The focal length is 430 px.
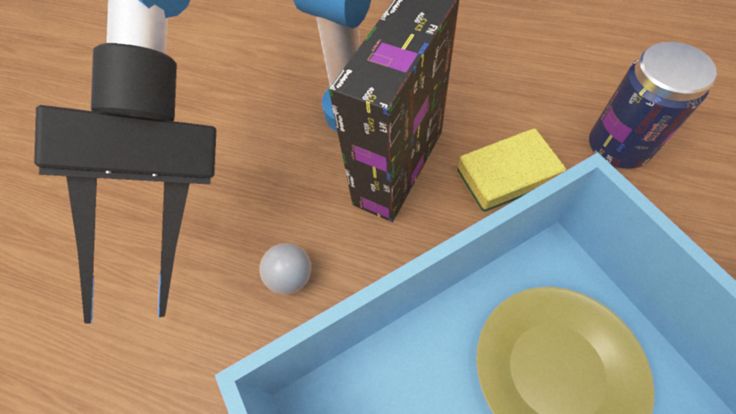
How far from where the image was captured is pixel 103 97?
337mm

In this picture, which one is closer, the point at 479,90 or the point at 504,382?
the point at 504,382

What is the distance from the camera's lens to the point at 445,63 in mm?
457

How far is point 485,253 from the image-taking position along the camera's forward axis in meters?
0.44

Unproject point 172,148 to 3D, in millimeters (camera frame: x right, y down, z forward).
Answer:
(-169, -51, 368)

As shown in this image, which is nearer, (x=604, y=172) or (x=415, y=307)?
(x=604, y=172)

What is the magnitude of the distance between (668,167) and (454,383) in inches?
15.12

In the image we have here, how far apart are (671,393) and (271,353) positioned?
0.39 metres

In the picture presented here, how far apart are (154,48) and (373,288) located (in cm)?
27.3

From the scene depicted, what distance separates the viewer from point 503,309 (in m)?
0.45

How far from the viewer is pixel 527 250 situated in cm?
49.5

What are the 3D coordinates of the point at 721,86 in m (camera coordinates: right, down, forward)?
(0.492, -0.167, 0.595)

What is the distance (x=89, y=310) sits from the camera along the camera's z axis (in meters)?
0.36

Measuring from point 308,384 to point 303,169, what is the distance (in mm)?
270

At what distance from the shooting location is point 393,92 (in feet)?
1.16

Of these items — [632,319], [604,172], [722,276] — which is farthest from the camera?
[632,319]

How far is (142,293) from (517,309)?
42.8 cm

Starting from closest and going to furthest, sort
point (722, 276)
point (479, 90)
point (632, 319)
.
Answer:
point (722, 276) → point (632, 319) → point (479, 90)

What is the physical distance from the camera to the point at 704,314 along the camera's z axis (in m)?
0.38

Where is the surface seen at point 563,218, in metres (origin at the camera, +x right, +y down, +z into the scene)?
(0.227, 0.013, 0.496)

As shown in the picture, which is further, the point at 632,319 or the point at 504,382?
the point at 632,319

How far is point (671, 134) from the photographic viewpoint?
1.581 feet

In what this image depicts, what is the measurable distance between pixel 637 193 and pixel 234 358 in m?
0.43
